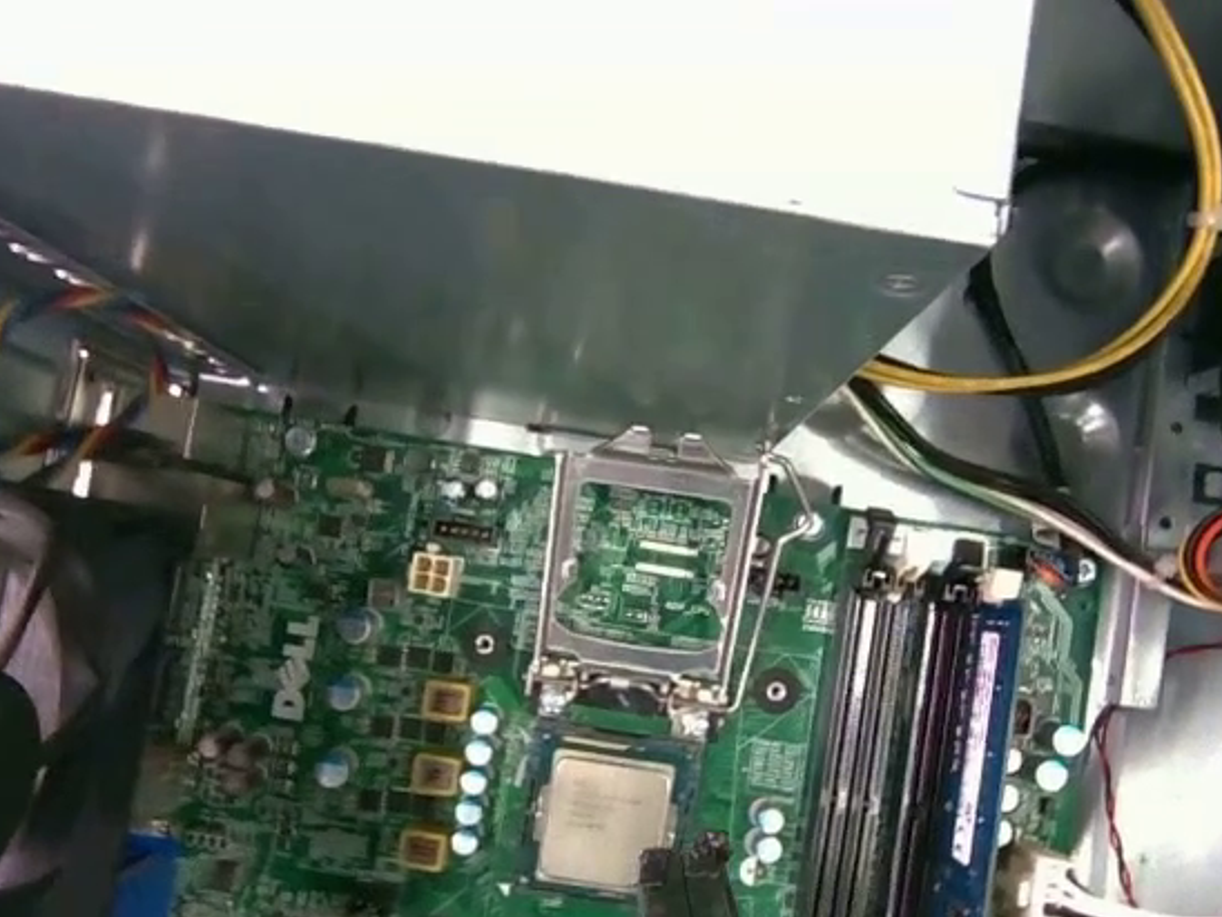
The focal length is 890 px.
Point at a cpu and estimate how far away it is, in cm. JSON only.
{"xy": [603, 817], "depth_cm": 21.8}
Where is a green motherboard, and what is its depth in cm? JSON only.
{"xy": [366, 732], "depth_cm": 22.3}
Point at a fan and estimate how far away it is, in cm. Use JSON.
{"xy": [7, 755], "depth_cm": 13.4}
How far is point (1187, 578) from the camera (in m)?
0.207
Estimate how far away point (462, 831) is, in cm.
21.4
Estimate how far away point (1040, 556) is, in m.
0.218
